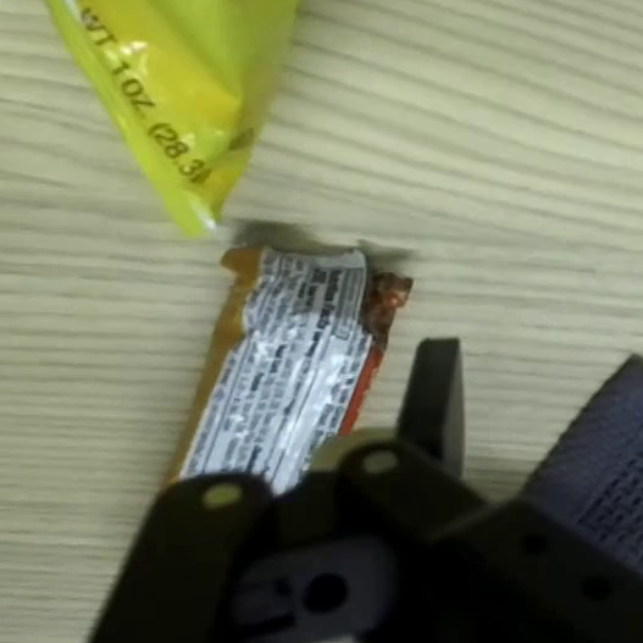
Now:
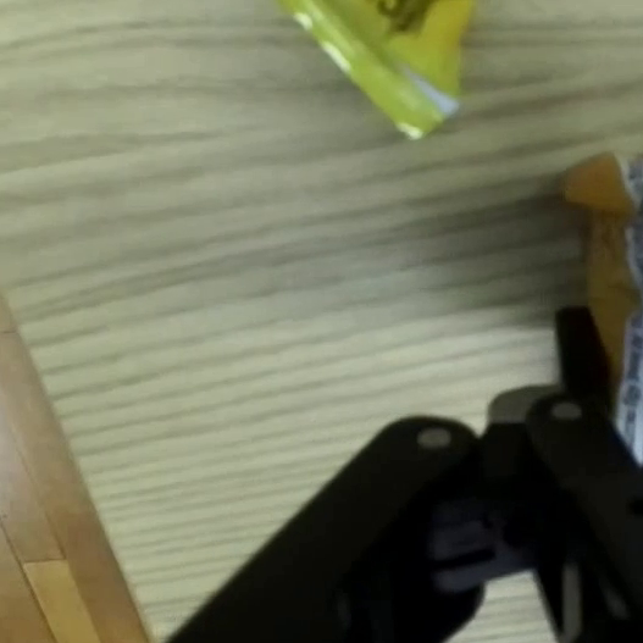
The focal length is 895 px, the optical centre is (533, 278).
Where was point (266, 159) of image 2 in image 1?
[98, 210]
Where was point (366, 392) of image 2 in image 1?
[124, 378]
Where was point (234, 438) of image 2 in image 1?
[19, 388]
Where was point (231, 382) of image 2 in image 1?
[28, 348]
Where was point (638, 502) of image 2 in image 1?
on the gripper
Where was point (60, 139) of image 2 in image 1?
out of view
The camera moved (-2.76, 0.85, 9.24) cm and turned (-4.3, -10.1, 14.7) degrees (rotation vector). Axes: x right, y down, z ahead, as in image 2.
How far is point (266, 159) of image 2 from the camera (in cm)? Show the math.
Match in image 1: (98, 210)
Lens distortion: small
Without the rotation = (98, 210) rotated by (4.3, 10.1, -14.7) degrees = (266, 236)
Parallax in y = 236 - 159 = 77 px
Pixels from centre = 236 - 278 = -42 px
Depth = (focal length × move down - pixels from centre × move ahead) / parallax = (895 × 0.85 - (-42) × 9.24) / 77 = (760.75 - (-388.08)) / 77 = 1148.83 / 77 = 14.9 cm
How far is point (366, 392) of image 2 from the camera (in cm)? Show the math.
Match in image 1: (124, 378)
Lens distortion: small
Without the rotation = (124, 378) rotated by (4.3, 10.1, -14.7) degrees = (330, 381)
Parallax in x = 330 - 366 = -36 px
Pixels from centre = 330 - 533 = -203 px
Depth = (focal length × move right - pixels from centre × move ahead) / parallax = (895 × (-2.76) - (-203) × 9.24) / (-36) = (-2470.2 - (-1875.72)) / (-36) = -594.48 / (-36) = 16.5 cm
